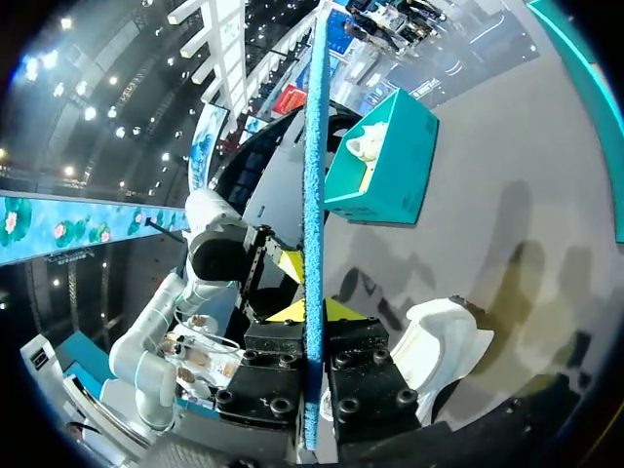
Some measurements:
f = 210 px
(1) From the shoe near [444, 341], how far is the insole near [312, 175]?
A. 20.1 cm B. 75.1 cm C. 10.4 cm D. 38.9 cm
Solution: A. 20.1 cm
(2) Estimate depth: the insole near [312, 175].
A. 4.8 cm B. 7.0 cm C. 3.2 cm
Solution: B. 7.0 cm
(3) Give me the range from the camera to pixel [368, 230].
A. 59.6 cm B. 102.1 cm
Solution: A. 59.6 cm
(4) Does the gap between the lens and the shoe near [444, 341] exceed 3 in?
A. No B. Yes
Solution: B. Yes
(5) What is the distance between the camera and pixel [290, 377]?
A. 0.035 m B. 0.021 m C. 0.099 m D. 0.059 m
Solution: D. 0.059 m
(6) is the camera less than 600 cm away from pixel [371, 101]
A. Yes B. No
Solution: A. Yes
